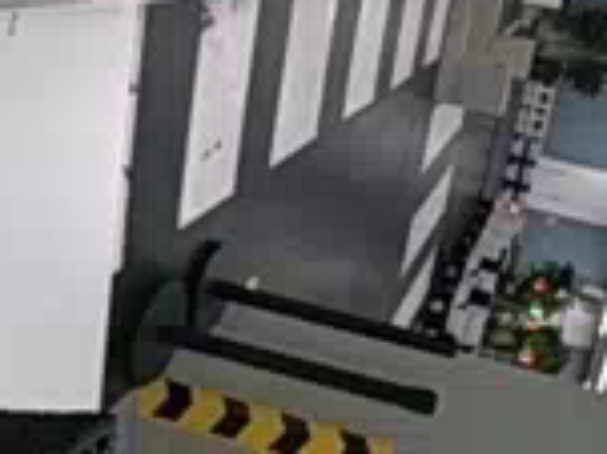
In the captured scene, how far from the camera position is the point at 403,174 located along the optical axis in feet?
20.720

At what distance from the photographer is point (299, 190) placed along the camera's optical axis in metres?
3.915

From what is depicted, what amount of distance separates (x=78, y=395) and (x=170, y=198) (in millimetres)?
1946

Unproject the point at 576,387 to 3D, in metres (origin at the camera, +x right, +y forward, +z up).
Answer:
(1.003, 3.132, -0.593)

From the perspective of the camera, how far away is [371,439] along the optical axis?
2.657 m

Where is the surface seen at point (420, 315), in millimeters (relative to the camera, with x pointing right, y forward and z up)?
(1250, 9231, -928)

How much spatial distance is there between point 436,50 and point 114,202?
5656mm

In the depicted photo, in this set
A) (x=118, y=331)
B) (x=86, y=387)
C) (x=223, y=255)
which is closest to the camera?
(x=86, y=387)

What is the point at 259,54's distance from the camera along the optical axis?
2.978 m

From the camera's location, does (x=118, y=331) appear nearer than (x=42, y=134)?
No

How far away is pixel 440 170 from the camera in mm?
7940

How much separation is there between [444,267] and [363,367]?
7124 mm

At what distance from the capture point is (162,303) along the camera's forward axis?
8.983 ft

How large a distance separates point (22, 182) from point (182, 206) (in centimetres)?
218.2

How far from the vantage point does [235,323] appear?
11.051 feet

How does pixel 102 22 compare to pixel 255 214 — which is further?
pixel 255 214

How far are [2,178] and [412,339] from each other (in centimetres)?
245.9

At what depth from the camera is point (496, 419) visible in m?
2.907

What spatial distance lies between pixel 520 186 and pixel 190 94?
13.136 meters

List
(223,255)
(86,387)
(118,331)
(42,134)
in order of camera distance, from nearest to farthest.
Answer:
(42,134)
(86,387)
(118,331)
(223,255)

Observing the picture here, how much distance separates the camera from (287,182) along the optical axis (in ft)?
12.207

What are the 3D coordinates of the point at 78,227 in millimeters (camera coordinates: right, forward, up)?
(-160, 671, 2)
